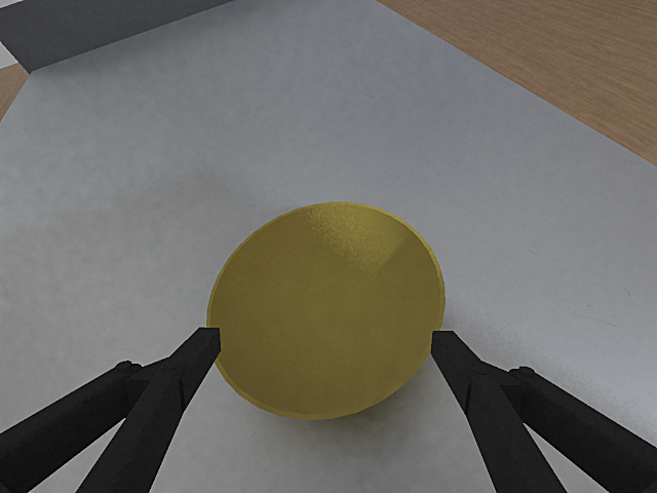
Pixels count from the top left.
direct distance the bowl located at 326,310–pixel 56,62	108.2 centimeters
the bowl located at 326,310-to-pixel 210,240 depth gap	8.3 centimeters
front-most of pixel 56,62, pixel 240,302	pixel 240,302
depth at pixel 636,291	24.3 centimeters
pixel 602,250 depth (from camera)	26.7 centimeters
